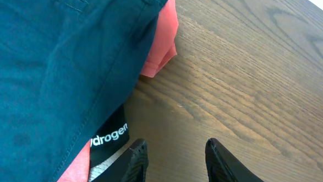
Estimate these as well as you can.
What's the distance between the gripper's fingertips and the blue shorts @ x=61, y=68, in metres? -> 0.134
